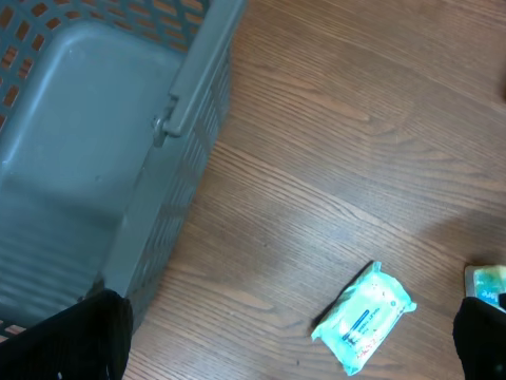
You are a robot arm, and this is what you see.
the small teal packet seen at (355,326) range from camera ... 41.8cm.
the small teal packet seen at (355,326) width ... 7.4cm.
the small teal packet seen at (355,326) measured length ... 11.6cm.
